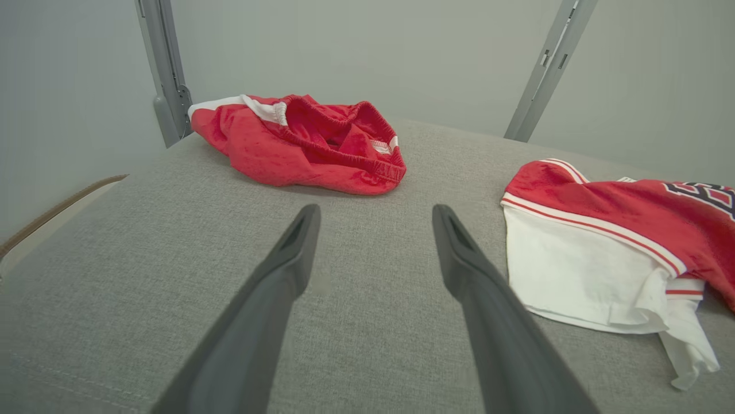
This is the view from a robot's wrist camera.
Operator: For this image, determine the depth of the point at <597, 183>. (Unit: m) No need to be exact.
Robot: I'd estimate 0.27 metres.
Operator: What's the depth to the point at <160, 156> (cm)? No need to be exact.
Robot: It's roughly 34 centimetres from the lens.
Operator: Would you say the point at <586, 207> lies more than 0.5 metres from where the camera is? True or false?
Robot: False
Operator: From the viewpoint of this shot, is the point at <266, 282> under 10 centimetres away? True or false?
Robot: True
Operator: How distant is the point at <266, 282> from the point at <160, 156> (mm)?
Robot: About 359 millimetres, straight-line.
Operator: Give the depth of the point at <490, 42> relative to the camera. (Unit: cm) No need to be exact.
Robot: 68 centimetres, roughly.
